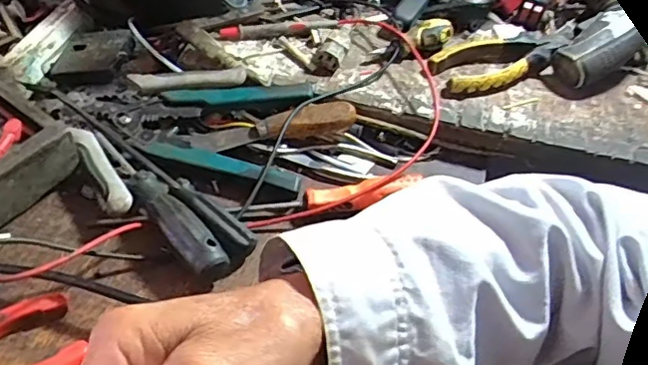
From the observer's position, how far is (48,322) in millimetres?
348

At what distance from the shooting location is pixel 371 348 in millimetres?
264

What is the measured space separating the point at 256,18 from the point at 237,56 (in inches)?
2.28

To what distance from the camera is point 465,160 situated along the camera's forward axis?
49.9cm

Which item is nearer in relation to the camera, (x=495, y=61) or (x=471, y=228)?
(x=471, y=228)

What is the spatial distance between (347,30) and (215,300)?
0.363 m

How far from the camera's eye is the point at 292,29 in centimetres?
55.4

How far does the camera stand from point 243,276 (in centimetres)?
39.4

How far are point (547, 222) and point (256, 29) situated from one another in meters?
0.339

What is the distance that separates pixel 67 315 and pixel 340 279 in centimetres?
19.2

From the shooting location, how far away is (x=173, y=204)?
38.9 centimetres

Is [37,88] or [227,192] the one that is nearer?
[227,192]

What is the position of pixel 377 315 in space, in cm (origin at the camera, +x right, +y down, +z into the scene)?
(2.5, 6.2, 26.6)

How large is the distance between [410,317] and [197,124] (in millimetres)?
276

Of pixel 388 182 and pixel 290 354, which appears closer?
pixel 290 354

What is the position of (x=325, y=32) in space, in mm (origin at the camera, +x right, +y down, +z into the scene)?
(1, -144, 547)

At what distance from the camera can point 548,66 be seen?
0.546 meters

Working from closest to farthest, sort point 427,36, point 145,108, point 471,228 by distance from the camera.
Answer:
point 471,228
point 145,108
point 427,36

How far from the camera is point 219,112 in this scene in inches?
19.17

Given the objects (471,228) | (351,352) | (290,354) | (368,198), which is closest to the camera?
(290,354)

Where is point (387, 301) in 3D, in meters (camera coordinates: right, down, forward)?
(0.030, 0.057, 0.274)

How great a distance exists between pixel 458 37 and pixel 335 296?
0.399 meters

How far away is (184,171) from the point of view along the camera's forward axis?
434 mm
